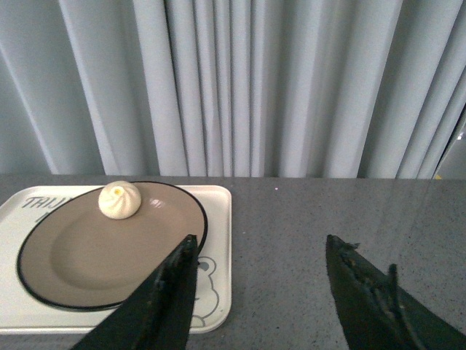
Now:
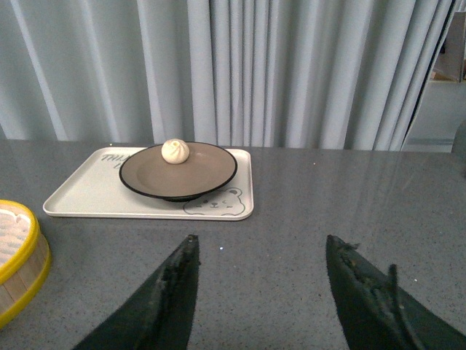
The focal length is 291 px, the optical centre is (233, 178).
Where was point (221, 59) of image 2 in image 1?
[185, 62]
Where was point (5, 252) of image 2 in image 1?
out of view
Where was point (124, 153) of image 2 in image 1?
[57, 194]
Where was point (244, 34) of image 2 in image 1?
[216, 25]
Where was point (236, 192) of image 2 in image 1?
[207, 267]
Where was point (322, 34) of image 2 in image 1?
[330, 24]
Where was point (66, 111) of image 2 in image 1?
out of view
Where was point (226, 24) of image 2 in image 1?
[189, 10]
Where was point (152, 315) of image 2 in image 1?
on the gripper
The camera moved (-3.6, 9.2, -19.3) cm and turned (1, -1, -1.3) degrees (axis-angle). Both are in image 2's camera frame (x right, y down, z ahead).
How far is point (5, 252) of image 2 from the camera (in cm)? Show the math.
Same point in image 1: out of view, so can't triangulate
Depth ≈ 36.9 cm
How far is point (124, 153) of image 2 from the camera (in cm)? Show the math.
Same point in image 1: (57, 194)
Lens distortion: small
Without the rotation = (57, 194) rotated by (-1, 1, 1.3) degrees = (63, 195)
Parallax in x = 63 − 124 = -61 px
Pixels from centre = 63 − 233 = -170 px
Depth = (focal length × move right − pixels from centre × move ahead) ÷ parallax = (291 × (-3.6) − (-170) × (-19.3)) ÷ (-61) = (-1047.6 − 3281) ÷ (-61) = -4328.6 ÷ (-61) = 71.0 cm
